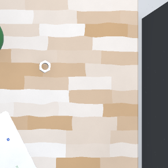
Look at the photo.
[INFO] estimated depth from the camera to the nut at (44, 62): 29 centimetres
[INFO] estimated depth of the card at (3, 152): 29 centimetres
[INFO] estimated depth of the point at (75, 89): 31 centimetres
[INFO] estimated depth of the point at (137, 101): 33 centimetres
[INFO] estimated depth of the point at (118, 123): 32 centimetres
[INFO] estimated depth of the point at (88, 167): 31 centimetres
